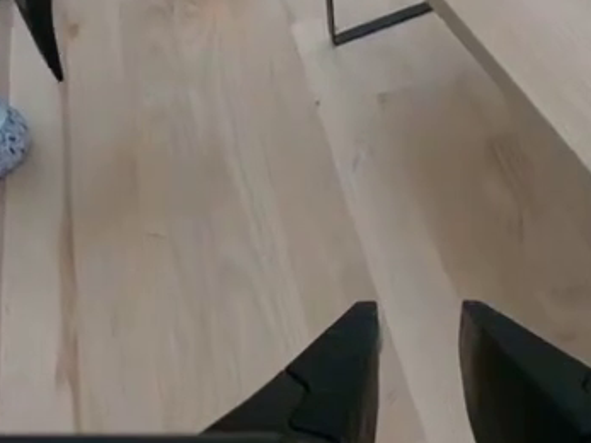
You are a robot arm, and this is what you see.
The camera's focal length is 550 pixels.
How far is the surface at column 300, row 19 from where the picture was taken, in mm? I'd say 480 millimeters.
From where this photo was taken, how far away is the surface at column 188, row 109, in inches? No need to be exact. I'd estimate 17 inches.
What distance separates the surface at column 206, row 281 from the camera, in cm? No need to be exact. 37 centimeters, roughly.
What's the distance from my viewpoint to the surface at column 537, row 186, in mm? The camera is 365 millimeters from the surface at column 537, row 186.
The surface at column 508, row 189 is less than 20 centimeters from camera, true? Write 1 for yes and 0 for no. 0
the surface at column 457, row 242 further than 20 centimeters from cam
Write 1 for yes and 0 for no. 1
